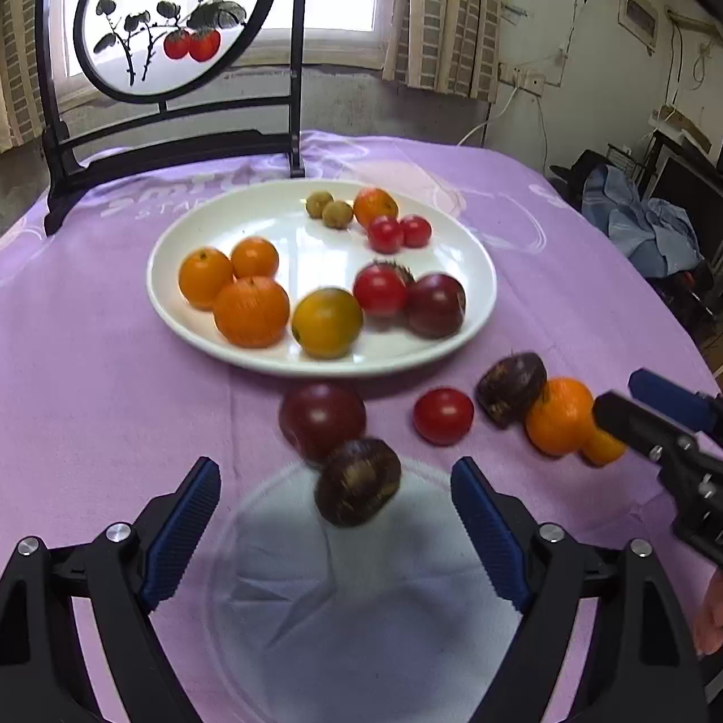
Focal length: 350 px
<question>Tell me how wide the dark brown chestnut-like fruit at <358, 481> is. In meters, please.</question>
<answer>0.041 m</answer>
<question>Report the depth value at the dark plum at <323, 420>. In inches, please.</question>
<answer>5.9 in</answer>
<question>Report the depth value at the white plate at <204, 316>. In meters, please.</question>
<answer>0.214 m</answer>
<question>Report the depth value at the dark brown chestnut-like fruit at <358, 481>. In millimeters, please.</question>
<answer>132 mm</answer>
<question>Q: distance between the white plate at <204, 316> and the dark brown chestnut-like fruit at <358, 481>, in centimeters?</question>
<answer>14.8 cm</answer>
